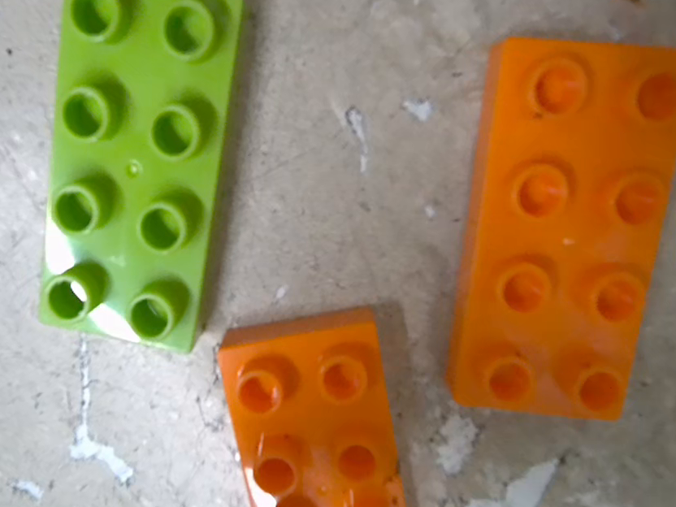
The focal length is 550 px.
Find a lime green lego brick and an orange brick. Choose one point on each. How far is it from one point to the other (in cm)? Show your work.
Lime green lego brick: pixel (149, 34), depth: about 9.6 cm
Orange brick: pixel (582, 105), depth: about 9.3 cm
Gap in the image plane: about 7.5 cm
Depth gap = 9.6 - 9.3 = 0.3 cm
Total distance = sqrt(gap in the image plane^2 + depth gap^2) = sqrt(7.5^2 + 0.3^2) = 7.5 cm
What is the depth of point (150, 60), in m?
0.097
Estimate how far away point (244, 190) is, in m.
0.111
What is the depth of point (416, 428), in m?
0.119
